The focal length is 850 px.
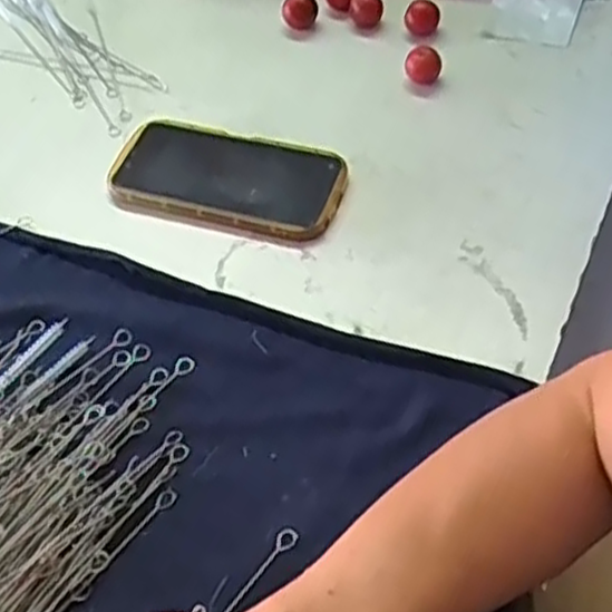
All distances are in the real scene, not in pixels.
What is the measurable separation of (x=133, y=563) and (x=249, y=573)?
0.207 ft

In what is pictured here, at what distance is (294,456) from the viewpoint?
1.618 ft

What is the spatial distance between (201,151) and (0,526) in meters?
0.299

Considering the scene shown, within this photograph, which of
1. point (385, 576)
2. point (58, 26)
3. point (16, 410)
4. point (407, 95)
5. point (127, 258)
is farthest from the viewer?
point (58, 26)

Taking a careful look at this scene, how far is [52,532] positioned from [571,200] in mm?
397

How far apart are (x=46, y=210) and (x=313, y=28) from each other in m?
0.272

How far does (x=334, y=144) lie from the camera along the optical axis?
2.057ft

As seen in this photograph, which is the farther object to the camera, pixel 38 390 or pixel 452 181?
pixel 452 181

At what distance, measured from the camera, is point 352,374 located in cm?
51.9

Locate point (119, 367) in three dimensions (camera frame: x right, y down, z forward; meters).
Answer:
(-0.116, 0.038, 0.533)

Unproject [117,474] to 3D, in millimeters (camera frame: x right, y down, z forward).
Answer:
(-108, 96, 489)

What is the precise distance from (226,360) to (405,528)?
0.220 m

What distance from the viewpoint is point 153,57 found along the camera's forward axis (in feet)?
2.299

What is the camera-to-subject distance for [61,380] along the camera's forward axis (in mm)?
520

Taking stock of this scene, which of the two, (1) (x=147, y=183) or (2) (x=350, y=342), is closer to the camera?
(2) (x=350, y=342)

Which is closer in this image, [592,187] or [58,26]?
[592,187]

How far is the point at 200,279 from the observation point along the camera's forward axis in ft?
1.870

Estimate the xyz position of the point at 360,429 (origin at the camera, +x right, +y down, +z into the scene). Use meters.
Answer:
(0.032, 0.072, 0.498)

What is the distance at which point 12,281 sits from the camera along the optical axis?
58.0 centimetres

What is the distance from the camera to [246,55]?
69.5 centimetres

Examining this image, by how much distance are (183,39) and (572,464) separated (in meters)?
0.506

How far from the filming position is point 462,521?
34.2 cm

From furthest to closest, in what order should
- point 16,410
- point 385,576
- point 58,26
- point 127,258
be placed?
point 58,26 > point 127,258 > point 16,410 > point 385,576
